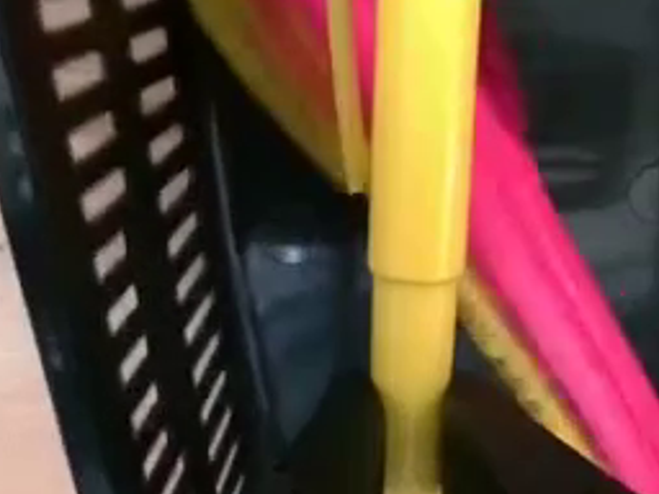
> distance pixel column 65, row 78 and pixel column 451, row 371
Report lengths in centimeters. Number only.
5.7
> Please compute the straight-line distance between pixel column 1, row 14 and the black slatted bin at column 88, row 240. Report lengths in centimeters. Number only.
2.7
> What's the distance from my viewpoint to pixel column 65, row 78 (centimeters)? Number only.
9.6
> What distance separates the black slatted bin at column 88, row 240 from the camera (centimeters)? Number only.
9.8
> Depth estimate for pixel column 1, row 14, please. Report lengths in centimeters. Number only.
8.4
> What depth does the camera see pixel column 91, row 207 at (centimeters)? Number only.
10.9
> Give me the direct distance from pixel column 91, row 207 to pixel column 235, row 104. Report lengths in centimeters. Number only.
3.4
